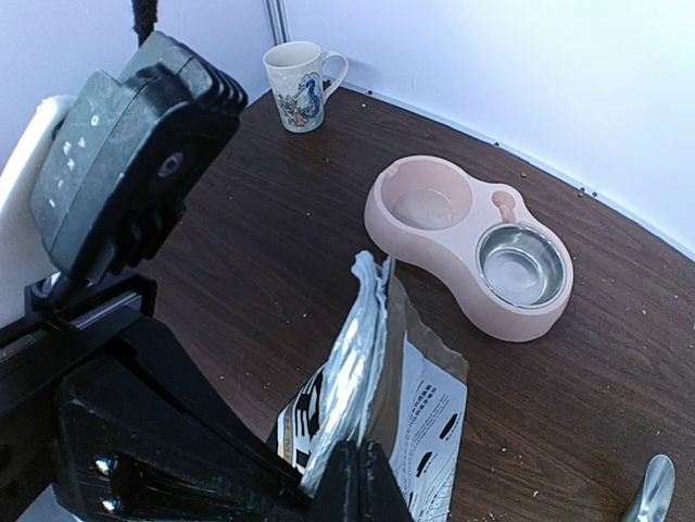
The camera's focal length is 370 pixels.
Question: Hey, which is nearer the camera, the point at x=83, y=339 or the point at x=554, y=369?
Answer: the point at x=83, y=339

Question: How far from the camera would you say the point at x=244, y=477 is?
Answer: around 3.2 inches

Question: For the point at x=558, y=210 and the point at x=464, y=233, which is farther from the camera?
Answer: the point at x=558, y=210

Question: Is the point at x=541, y=355 in excess of 32 inches from the lens? (yes/no)
Answer: no

Question: Depth reading at the point at x=446, y=255?
Answer: around 16.7 inches

